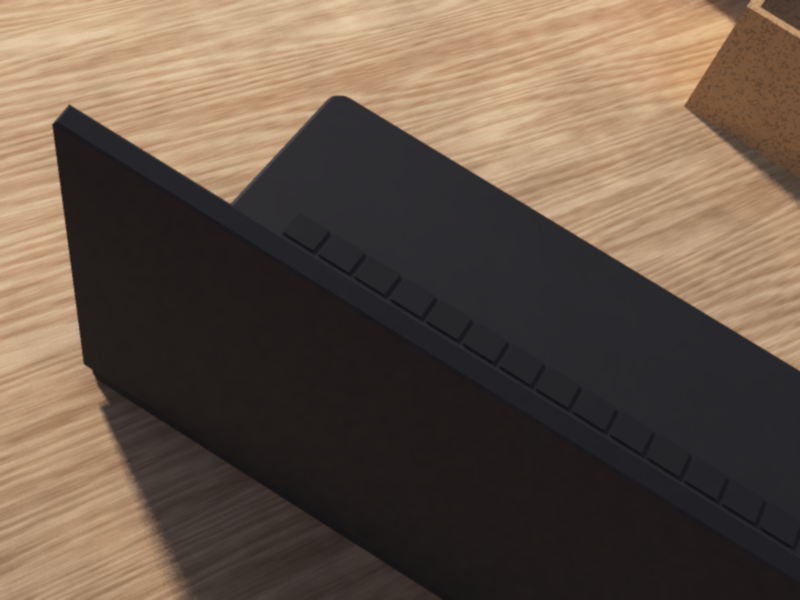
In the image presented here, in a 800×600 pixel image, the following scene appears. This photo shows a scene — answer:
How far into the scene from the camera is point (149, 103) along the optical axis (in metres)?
0.709

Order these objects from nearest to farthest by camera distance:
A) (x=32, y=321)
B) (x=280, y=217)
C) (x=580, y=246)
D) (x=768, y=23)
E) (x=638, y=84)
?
(x=32, y=321)
(x=280, y=217)
(x=580, y=246)
(x=768, y=23)
(x=638, y=84)

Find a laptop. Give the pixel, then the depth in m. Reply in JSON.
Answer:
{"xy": [419, 400], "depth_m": 0.435}

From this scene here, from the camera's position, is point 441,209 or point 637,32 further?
point 637,32

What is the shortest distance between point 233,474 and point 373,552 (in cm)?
6.4

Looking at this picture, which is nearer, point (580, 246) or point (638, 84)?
point (580, 246)

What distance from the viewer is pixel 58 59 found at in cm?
70.8

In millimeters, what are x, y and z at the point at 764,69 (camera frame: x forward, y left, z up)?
(801, -197, 124)

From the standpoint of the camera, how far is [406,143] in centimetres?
72.9

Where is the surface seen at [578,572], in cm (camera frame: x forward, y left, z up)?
(48.0, -5.8, -8.8)

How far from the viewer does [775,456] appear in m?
0.676

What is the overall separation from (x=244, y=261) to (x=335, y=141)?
0.300 m

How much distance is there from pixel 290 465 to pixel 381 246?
0.156 metres

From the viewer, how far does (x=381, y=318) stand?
1.340 ft

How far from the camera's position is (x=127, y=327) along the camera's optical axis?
1.730ft

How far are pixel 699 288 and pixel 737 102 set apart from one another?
0.431 feet

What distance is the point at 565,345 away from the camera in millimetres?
678

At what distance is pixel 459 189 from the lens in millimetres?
721
